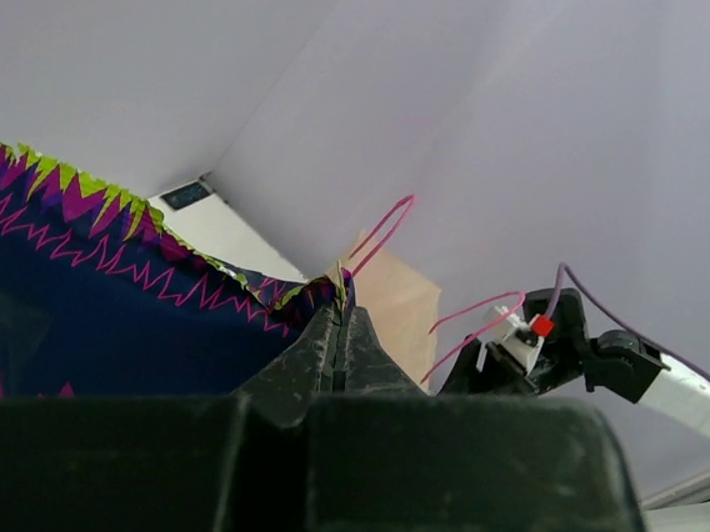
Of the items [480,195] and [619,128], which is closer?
[619,128]

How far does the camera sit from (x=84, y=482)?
31mm

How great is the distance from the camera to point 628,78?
2.175 ft

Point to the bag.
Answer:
[111,319]

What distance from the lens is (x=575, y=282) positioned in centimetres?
77.8

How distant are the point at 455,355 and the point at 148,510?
90.9cm

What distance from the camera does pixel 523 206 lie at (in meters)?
0.776

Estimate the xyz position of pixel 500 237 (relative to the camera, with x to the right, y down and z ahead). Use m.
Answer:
(0.240, -0.047, 0.805)

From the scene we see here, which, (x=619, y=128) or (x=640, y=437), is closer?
(x=619, y=128)

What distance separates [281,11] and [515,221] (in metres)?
0.466

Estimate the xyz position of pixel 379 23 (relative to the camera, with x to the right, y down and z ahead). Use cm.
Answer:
(3.7, -36.9, 73.6)

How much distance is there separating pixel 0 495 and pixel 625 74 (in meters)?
0.796

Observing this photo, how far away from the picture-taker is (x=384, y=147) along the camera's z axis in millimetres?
805

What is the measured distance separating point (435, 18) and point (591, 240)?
0.415 m

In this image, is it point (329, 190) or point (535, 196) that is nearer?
point (535, 196)

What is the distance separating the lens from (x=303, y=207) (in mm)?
885

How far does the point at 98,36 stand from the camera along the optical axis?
0.401 meters

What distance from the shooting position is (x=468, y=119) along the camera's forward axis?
2.461 feet
